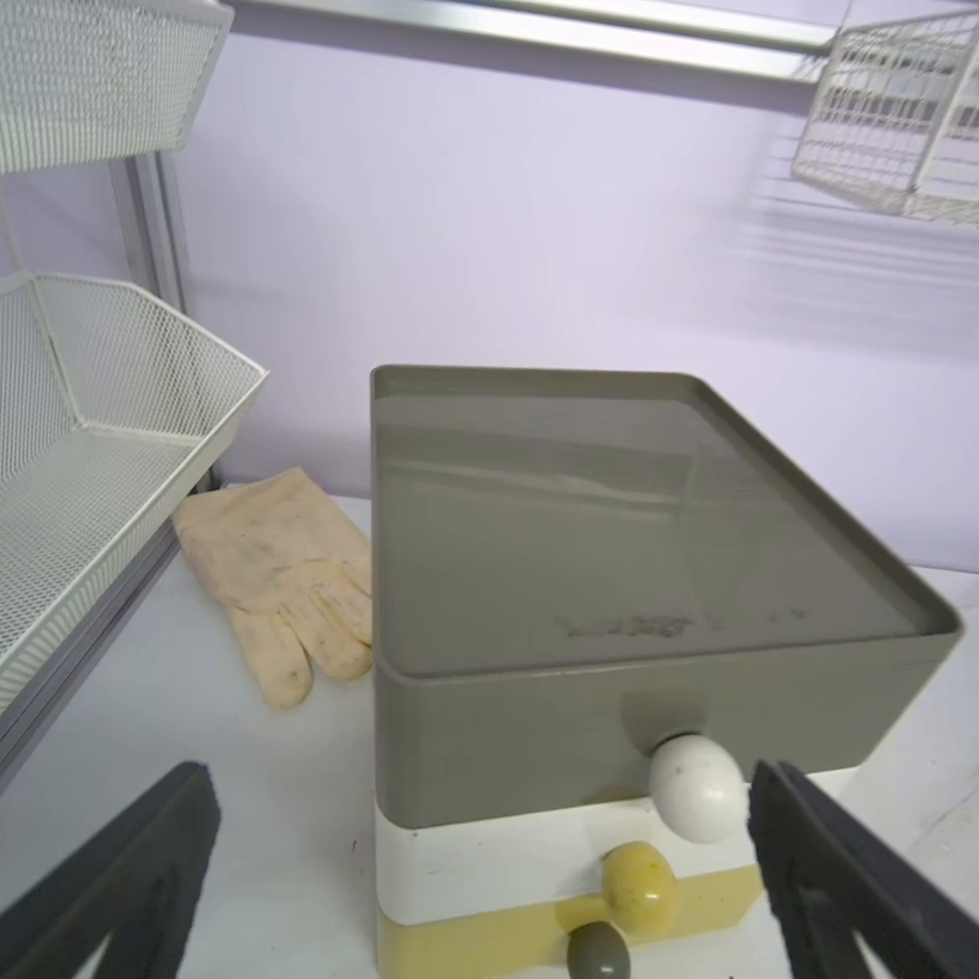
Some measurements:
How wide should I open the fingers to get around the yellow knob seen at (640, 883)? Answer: Around 2.8 cm, I'd say.
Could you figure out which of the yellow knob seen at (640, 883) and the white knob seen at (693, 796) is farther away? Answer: the yellow knob
